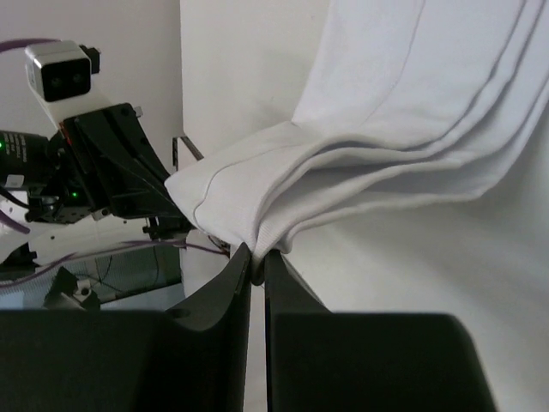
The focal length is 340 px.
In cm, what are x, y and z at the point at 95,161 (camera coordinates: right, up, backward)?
(-16.2, 4.5, -30.2)

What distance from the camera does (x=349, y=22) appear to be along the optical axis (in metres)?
0.286

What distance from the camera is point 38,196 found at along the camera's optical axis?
389 mm

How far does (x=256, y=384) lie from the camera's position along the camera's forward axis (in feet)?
0.207

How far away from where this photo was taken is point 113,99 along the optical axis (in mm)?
830

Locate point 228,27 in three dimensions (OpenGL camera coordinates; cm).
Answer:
(-7.3, 29.2, -52.8)

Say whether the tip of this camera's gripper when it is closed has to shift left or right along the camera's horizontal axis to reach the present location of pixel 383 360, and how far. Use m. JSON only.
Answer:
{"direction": "right", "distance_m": 0.016}

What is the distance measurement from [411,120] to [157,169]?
0.697 feet

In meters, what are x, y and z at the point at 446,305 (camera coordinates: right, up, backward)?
(0.135, -0.075, -0.262)

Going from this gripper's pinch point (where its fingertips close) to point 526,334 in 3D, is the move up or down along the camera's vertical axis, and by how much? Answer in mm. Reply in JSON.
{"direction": "down", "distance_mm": 62}

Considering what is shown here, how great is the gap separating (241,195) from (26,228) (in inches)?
16.65

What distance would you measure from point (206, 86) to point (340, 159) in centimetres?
57.7

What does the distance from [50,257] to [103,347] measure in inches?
26.02

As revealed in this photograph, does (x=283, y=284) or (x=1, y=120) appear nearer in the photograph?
(x=283, y=284)

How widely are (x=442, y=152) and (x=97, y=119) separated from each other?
10.96 inches

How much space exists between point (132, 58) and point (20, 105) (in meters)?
0.271

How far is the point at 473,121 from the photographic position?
20.3cm

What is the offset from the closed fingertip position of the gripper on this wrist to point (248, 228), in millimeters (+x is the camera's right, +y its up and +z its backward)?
(-5, 9, 5)

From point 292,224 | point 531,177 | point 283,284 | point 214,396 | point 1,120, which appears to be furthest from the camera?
point 1,120

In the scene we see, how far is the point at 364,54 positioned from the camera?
0.907 feet

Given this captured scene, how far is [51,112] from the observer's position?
11.47 inches

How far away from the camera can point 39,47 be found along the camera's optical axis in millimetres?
266

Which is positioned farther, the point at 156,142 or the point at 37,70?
the point at 156,142

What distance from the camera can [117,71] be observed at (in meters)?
0.800

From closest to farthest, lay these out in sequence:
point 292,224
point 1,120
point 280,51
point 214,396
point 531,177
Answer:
point 214,396 → point 292,224 → point 531,177 → point 280,51 → point 1,120

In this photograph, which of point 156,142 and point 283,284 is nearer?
point 283,284

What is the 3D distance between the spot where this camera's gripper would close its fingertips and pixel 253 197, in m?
0.023
